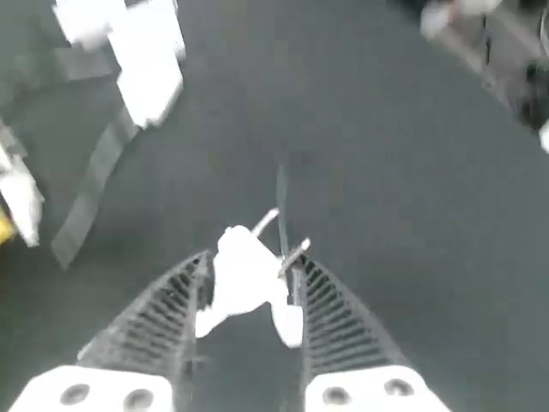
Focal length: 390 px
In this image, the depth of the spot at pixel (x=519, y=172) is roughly 38.9 centimeters.
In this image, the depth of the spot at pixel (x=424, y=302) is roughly 35.0 centimeters.
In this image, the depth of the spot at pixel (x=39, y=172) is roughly 31.0 centimeters.
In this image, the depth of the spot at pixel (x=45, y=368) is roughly 28.9 centimeters.
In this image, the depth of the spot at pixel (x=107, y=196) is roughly 31.6 centimeters.
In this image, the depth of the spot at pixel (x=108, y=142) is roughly 32.3 centimeters.
